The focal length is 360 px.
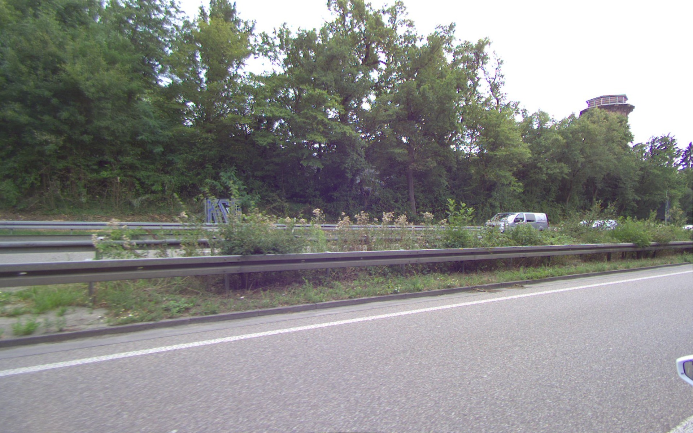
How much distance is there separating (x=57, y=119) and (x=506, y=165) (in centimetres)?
3741

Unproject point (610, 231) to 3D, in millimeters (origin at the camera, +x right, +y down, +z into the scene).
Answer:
(10071, 439, 13671)

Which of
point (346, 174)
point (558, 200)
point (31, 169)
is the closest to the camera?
point (31, 169)

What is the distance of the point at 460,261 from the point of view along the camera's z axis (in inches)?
370

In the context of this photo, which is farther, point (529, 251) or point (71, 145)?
point (71, 145)

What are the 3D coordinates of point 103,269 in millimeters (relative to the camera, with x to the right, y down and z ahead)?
(-3541, 689, 5111)

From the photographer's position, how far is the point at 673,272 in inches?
424

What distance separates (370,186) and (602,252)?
19.1m

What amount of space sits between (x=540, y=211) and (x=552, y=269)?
118ft

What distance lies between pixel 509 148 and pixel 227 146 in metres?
24.8

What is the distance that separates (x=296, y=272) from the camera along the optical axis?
23.8 feet

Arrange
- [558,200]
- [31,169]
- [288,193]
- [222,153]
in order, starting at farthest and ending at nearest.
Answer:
[558,200], [288,193], [222,153], [31,169]

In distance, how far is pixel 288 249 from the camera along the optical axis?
650 cm

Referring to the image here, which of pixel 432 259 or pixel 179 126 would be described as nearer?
pixel 432 259

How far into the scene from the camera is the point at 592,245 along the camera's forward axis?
1234 cm

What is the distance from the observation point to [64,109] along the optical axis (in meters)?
16.8

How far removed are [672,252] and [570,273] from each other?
10.0 metres

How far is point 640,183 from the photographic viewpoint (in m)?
53.3

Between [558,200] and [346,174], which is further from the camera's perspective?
[558,200]

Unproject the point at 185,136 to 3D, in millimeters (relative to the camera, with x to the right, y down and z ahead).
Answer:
(-10176, -4927, 22131)

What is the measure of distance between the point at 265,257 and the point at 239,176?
19810 mm

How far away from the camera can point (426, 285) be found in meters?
7.52

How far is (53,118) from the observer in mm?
16883
